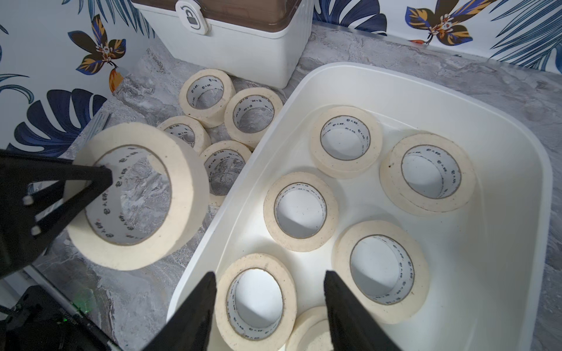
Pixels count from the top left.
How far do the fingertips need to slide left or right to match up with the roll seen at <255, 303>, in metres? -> left by 0.027 m
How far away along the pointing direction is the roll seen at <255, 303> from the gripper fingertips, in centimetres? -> 12.2 cm
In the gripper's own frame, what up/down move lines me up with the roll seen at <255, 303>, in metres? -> down by 0.215 m
